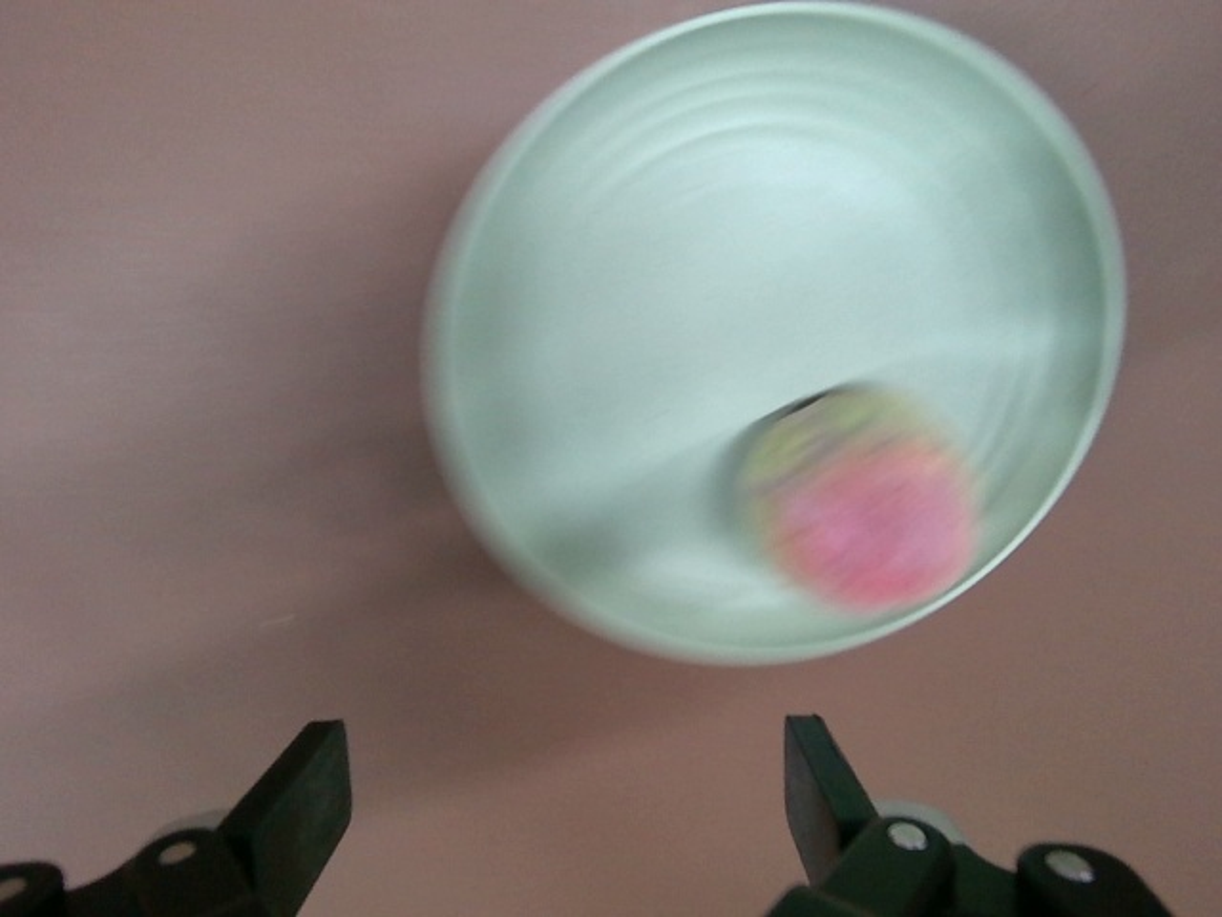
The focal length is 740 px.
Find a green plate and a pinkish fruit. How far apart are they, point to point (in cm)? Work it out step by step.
Green plate: pixel (629, 247), depth ≈ 24.5 cm
Pinkish fruit: pixel (869, 509), depth ≈ 23.1 cm
Gap across the image ≈ 11.4 cm
Depth gap = 24.5 - 23.1 = 1.4 cm
Distance = √(gap across the image² + depth gap²) = √(11.4² + 1.4²) = 11.5 cm
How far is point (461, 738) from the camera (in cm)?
34.3
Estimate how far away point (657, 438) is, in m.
0.273
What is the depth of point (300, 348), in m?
0.268
